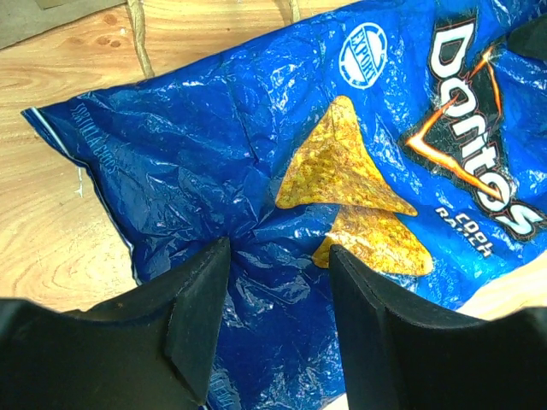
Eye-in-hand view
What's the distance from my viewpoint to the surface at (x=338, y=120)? about 6.7 in
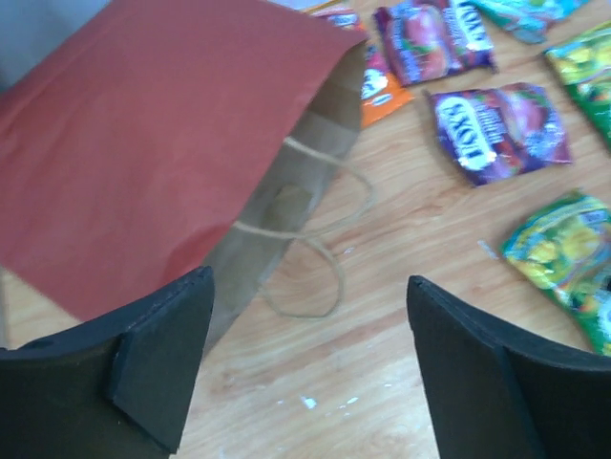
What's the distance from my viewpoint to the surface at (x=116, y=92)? about 11.6 in
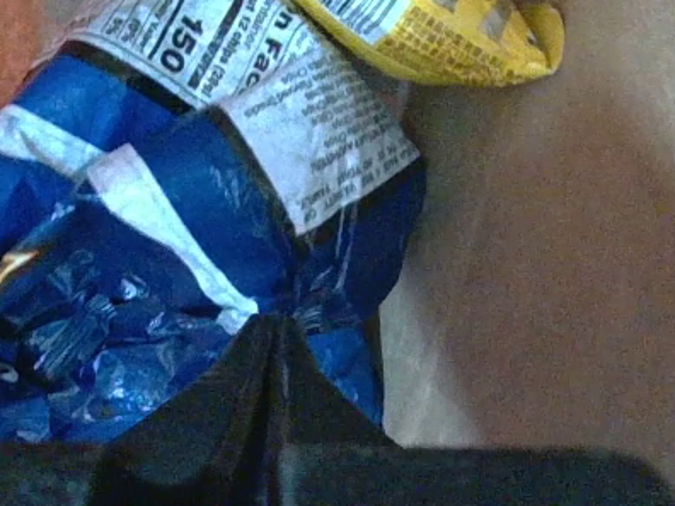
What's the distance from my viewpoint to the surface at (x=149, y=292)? about 6.2 in
